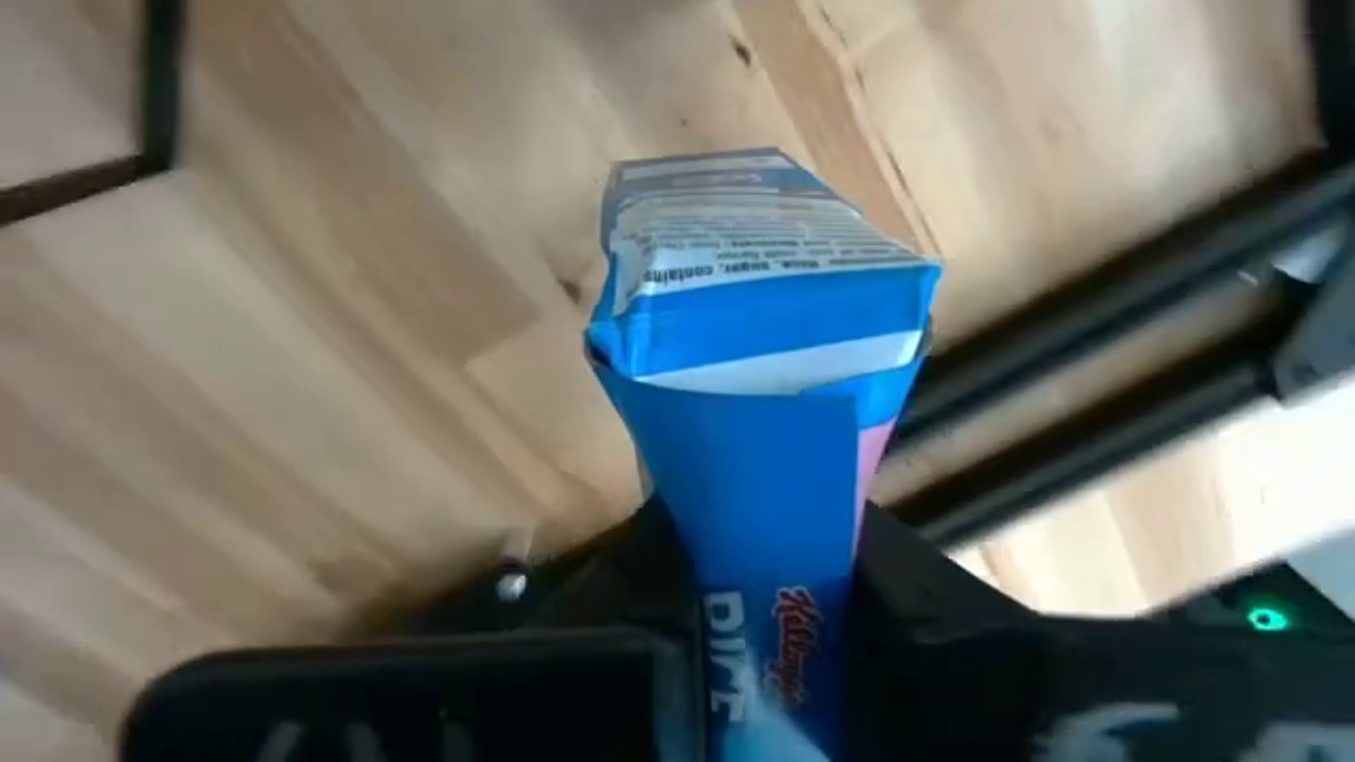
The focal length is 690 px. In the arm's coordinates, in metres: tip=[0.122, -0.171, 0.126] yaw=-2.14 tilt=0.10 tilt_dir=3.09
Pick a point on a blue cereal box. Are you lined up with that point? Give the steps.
Blue cereal box: pixel (763, 363)
Going straight down, the gripper lands at: (758, 498)
Offset right in the picture ≈ -0.006 m
Offset up in the picture ≈ 0.037 m
Picture right, in the arm's axes = (cos(yaw), sin(yaw)) = (cos(-2.14), sin(-2.14)) = (-0.539, -0.842)
Picture up, in the arm's axes = (-sin(yaw), cos(yaw)) = (0.842, -0.539)
Move = offset right * picture right + offset up * picture up = -0.006 * (-0.539, -0.842) + 0.037 * (0.842, -0.539) = (0.034, -0.015) m
New position = tip + move = (0.122, -0.171) + (0.034, -0.015) = (0.156, -0.186) m
Distance to move = sqrt(0.034^2 + (-0.015)^2) = 0.037 m
Lined up (within 0.02 m)? 0.037 >= 0.02, so no
